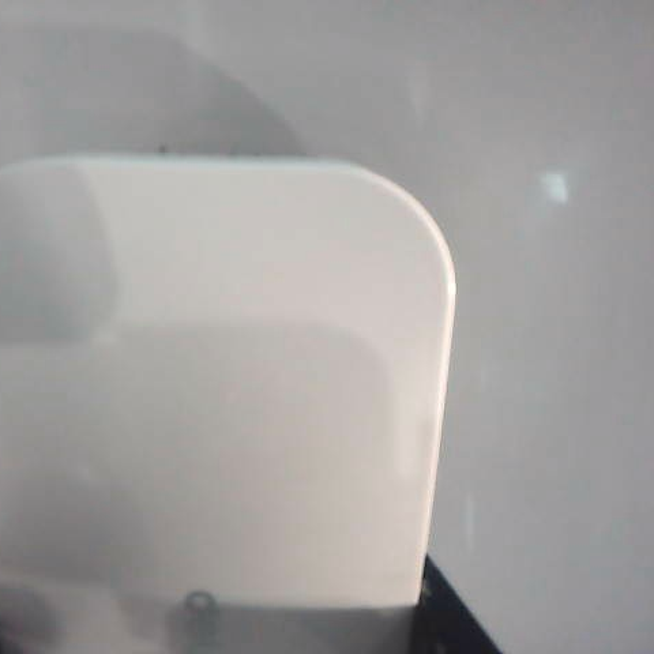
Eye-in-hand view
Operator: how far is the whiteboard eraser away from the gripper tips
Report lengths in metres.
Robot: 0.034 metres in a straight line.
